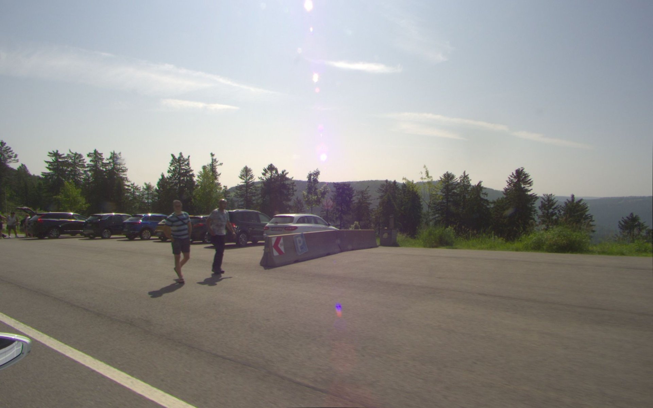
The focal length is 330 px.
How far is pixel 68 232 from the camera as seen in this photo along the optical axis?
22279 millimetres

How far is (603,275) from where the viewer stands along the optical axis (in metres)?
7.91

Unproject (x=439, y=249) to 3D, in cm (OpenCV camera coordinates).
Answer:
(498, 169, 1477)

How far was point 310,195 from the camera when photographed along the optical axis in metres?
21.1

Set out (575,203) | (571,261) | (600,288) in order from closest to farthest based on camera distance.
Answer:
(600,288) < (571,261) < (575,203)

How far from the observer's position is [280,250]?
377 inches

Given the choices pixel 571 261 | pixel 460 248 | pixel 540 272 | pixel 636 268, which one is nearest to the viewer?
pixel 540 272

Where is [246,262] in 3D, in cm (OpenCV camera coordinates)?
(-240, 149, 989)

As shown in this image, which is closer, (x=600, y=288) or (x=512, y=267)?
(x=600, y=288)

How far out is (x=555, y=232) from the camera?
14067 mm

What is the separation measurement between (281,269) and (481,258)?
6.65 m

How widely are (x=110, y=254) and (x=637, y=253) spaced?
64.6ft

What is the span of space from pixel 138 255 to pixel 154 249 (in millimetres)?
2565

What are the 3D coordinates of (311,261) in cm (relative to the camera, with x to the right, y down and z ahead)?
(-48, 152, 1031)

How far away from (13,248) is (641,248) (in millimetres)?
25811

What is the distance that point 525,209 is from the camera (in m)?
77.1

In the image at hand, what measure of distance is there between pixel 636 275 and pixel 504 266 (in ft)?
8.92

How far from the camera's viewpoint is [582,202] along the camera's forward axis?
2951 inches

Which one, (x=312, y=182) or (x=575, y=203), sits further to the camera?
(x=575, y=203)

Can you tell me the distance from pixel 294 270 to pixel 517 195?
79.7 meters

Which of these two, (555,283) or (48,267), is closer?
(555,283)

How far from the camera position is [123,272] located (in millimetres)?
8453

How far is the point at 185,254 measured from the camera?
7.47 metres
